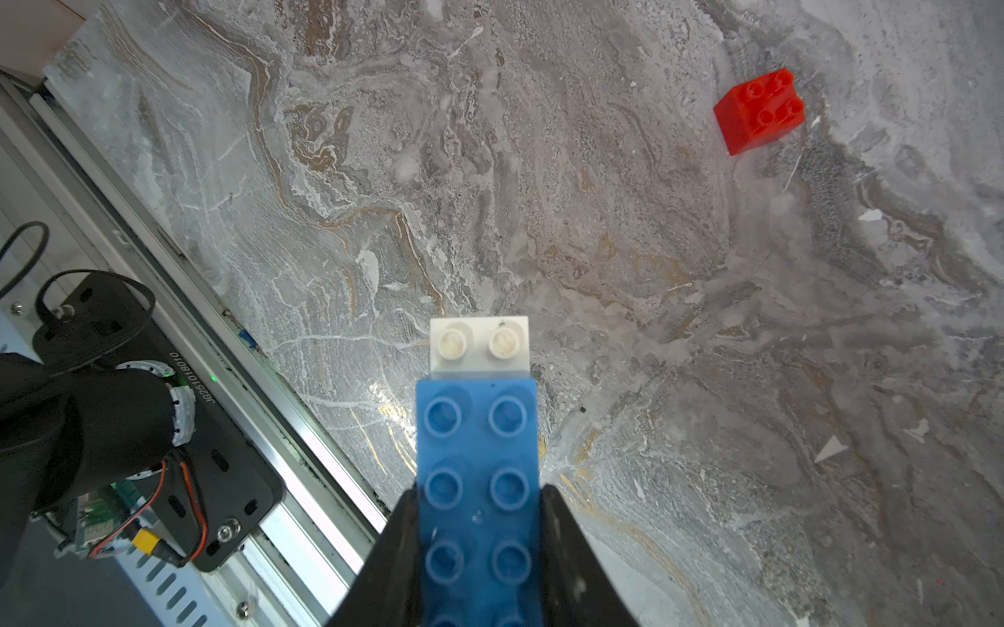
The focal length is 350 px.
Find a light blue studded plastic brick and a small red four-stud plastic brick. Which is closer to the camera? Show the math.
Light blue studded plastic brick: pixel (479, 475), depth ≈ 8.4 cm
Small red four-stud plastic brick: pixel (761, 109), depth ≈ 19.9 cm
Depths: 8.4 < 19.9
Closer: light blue studded plastic brick
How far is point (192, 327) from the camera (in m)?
0.243
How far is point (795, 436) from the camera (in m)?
0.208
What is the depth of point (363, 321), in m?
0.234
